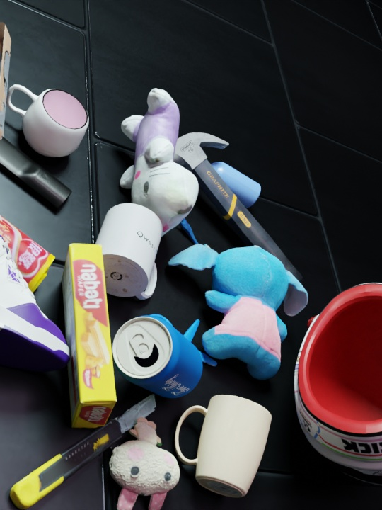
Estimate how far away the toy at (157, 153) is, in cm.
95.5
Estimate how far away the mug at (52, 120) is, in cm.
92.4
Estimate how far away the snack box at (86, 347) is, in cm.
76.5
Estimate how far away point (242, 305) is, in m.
0.896
